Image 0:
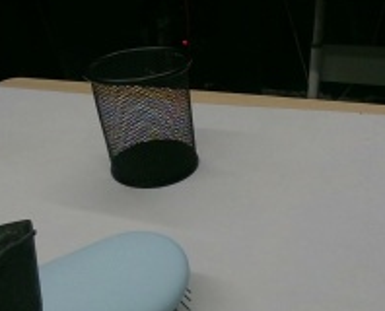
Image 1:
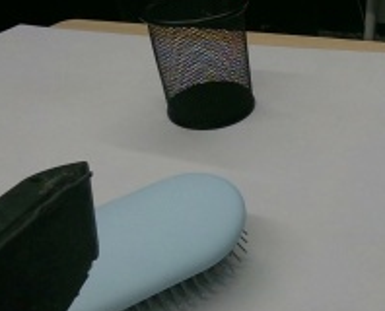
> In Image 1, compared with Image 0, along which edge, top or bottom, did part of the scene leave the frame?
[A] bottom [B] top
B
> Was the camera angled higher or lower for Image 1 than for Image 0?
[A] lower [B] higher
A
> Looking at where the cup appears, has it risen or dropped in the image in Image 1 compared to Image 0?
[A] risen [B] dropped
A
